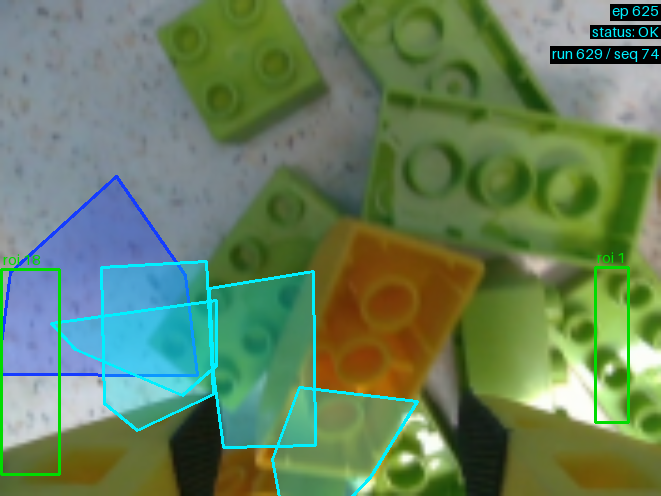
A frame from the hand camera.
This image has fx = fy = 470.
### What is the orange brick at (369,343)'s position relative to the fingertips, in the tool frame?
right by 0.7 centimetres, then up by 0.4 centimetres, then forward by 1.8 centimetres

